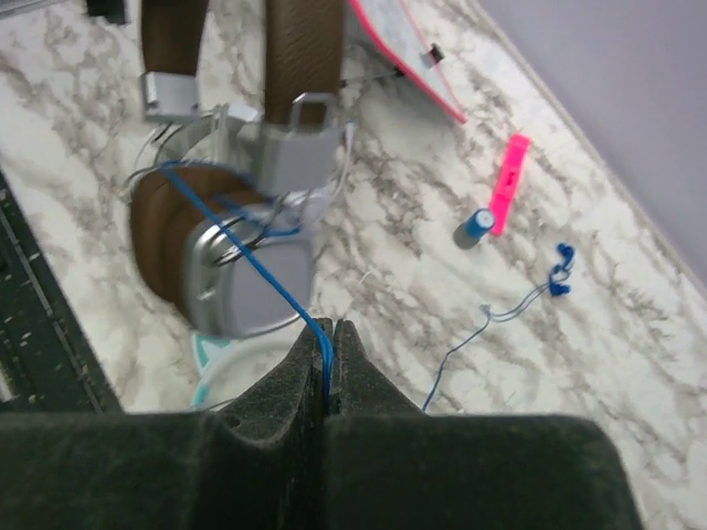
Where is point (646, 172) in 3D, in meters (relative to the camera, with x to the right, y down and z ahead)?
(0.414, -0.130, 0.673)

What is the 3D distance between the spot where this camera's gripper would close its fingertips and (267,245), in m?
0.08

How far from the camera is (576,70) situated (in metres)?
0.69

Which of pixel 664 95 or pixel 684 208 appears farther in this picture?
pixel 684 208

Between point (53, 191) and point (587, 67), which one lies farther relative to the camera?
point (587, 67)

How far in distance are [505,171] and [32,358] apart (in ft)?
2.01

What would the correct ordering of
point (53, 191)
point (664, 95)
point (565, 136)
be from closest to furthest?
point (53, 191), point (664, 95), point (565, 136)

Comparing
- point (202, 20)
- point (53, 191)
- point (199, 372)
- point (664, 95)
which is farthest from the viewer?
point (664, 95)

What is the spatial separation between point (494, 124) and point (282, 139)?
597 millimetres

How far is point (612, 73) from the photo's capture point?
64.4 centimetres

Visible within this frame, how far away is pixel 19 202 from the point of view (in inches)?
21.44

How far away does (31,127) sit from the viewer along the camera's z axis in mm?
576

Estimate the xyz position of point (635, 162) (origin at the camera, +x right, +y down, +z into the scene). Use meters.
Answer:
(0.401, -0.145, 0.678)

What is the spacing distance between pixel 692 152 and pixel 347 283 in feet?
1.53

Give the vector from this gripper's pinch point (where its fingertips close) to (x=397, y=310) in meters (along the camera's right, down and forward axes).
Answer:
(0.058, 0.036, 0.431)

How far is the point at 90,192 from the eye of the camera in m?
0.56

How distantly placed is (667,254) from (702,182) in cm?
11.3

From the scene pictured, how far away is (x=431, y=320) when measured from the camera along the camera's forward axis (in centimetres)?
58.4

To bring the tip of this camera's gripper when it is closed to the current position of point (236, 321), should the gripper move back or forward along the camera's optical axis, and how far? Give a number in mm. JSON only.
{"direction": "forward", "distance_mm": 74}

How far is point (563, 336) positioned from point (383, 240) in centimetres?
26.0

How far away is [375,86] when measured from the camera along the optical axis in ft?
2.24

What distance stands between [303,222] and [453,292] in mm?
410

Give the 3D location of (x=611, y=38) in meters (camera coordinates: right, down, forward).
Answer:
(0.336, -0.296, 0.621)

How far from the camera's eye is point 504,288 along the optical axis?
0.61 m

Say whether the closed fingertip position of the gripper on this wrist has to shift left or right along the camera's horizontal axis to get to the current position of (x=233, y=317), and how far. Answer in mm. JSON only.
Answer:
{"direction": "left", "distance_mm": 50}

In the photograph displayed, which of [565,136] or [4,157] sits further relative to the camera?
[565,136]

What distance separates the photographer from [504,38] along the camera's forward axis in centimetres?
75.9
